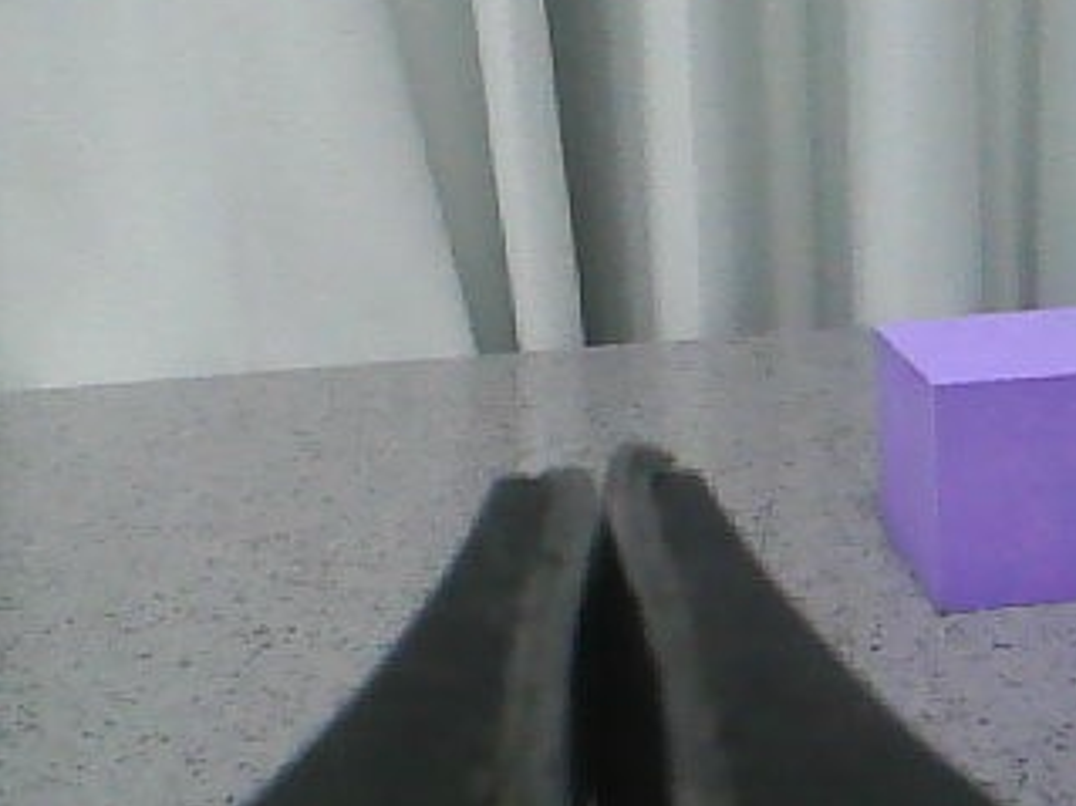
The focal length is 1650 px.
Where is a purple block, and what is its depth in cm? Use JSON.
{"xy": [1020, 423], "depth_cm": 40.7}
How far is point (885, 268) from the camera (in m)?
0.686
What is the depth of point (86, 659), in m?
0.425
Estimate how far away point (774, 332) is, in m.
0.722
